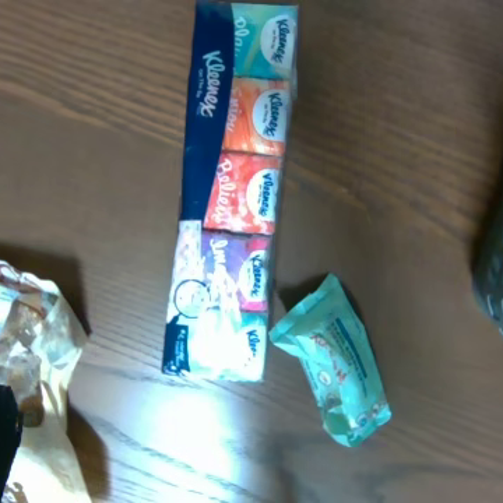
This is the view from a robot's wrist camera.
teleop here, will the teal pouch at x=319, y=333 fit between the pads at 0.09 m open? yes
Figure out the length of the teal pouch at x=319, y=333. [m] 0.115
What's the distance to the teal pouch at x=319, y=333 from the camera position in m? 0.329
Length of the straight line joining the wrapper at x=11, y=340 and the teal pouch at x=319, y=333 in m? 0.231
